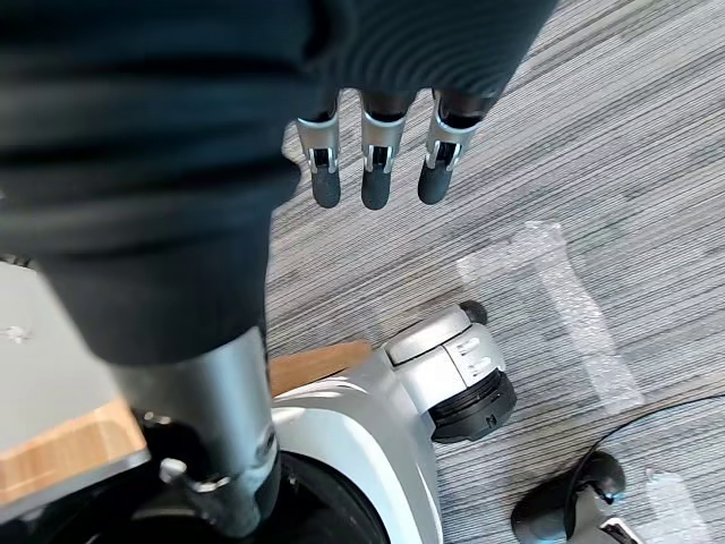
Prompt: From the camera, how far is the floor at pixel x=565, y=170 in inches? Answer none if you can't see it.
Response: 22.4 inches.

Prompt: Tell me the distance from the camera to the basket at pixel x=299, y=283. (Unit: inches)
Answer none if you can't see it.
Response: none

